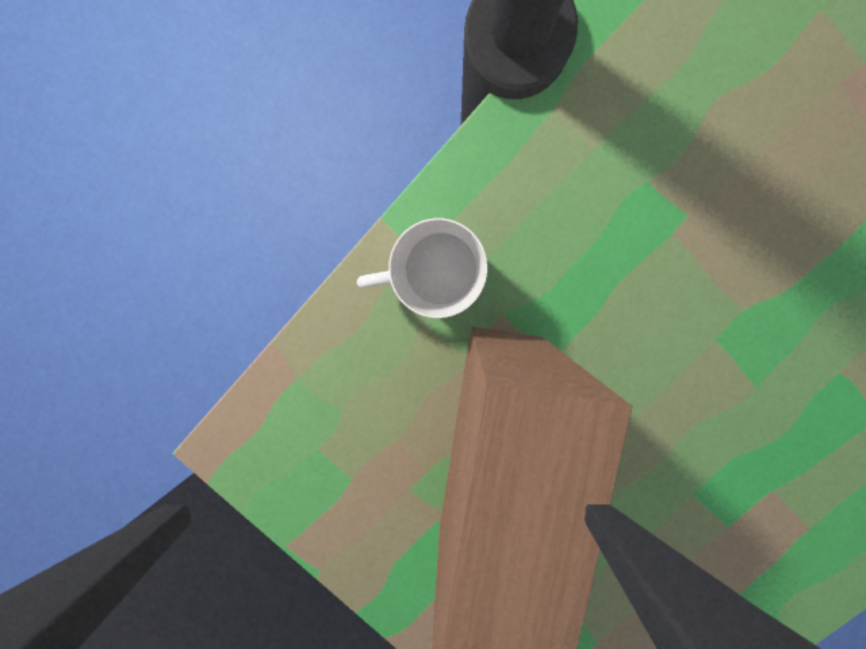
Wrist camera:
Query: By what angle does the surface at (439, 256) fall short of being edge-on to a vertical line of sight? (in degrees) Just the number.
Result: 90
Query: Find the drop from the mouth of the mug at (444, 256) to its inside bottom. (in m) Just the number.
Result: 0.070
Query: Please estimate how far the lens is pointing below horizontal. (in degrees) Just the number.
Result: 81
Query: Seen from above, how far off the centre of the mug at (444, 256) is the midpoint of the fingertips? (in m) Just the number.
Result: 0.055
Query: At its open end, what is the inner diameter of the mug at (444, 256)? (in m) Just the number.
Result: 0.070
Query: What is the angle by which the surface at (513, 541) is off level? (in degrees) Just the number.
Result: 0
